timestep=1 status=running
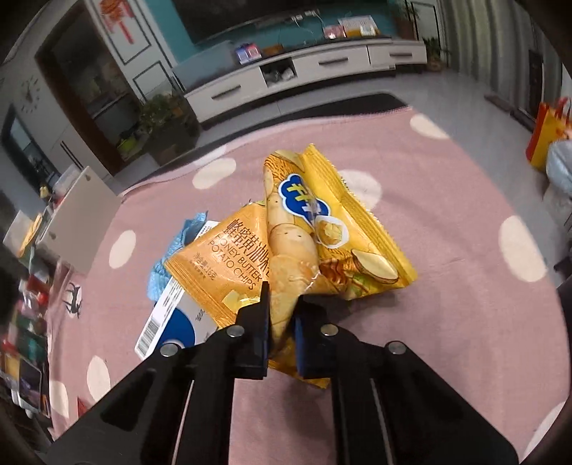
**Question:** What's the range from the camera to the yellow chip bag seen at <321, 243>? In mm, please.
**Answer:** about 122 millimetres

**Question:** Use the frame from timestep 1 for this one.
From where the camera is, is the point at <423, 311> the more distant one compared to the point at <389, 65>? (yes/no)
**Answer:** no

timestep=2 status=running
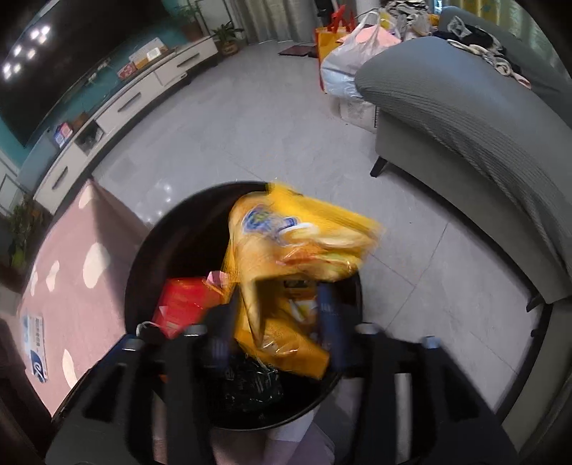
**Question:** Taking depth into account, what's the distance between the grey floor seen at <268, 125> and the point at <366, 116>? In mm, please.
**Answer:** about 432 millimetres

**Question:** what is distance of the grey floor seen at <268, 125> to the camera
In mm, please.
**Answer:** about 915 millimetres

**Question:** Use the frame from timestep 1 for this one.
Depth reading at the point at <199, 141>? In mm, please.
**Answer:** about 1516 millimetres

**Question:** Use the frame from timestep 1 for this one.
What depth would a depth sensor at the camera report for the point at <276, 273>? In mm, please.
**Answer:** about 102 millimetres

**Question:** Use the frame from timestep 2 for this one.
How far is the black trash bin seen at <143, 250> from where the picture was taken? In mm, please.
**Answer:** about 202 millimetres

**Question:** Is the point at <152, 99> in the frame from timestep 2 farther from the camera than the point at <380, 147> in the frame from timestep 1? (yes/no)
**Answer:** yes

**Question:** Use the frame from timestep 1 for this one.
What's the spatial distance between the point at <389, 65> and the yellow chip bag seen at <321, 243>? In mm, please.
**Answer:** about 1959 millimetres

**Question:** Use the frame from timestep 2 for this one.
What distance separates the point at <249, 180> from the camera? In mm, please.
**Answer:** about 786 millimetres

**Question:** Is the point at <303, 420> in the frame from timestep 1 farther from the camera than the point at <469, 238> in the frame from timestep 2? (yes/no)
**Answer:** no

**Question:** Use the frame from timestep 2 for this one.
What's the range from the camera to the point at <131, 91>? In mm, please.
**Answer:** about 1144 millimetres

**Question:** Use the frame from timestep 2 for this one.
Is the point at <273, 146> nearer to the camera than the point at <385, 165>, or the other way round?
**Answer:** the point at <385, 165>

